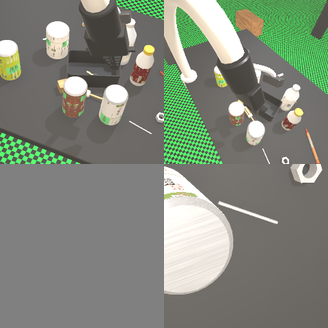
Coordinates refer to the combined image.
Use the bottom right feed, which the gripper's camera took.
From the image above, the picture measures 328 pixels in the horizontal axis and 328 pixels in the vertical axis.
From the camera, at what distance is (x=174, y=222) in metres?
0.18

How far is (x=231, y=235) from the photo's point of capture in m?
0.20

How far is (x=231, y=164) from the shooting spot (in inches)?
12.04

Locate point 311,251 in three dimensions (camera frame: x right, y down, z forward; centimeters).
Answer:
(7.9, 0.7, 38.5)

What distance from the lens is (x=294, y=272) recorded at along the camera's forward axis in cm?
38.8

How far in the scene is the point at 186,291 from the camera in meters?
0.20

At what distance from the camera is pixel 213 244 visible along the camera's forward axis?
19.4 cm

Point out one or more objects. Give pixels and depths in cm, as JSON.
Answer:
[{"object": "can", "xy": [173, 232], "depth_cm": 18.1}, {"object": "nut", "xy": [312, 171], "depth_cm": 33.6}]

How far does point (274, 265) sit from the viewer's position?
37.2cm

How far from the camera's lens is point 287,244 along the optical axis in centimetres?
36.8
